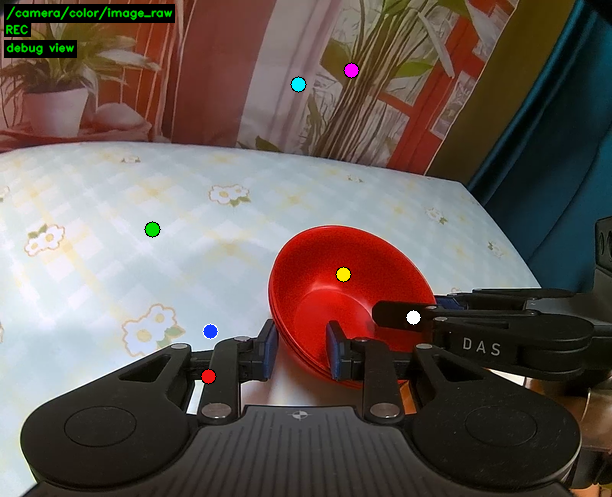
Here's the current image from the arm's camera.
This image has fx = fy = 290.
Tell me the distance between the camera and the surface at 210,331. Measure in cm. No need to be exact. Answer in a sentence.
I'd say 20 centimeters.
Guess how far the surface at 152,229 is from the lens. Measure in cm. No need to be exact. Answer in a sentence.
That's 24 centimeters.
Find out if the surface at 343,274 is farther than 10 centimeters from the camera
Yes
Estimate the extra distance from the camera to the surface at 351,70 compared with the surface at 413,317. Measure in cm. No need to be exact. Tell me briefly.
Roughly 21 centimeters farther from the camera.
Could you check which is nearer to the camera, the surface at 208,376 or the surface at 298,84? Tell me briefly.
Should be the surface at 208,376.
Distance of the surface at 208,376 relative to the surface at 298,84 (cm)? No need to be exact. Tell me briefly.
Around 44 centimeters.
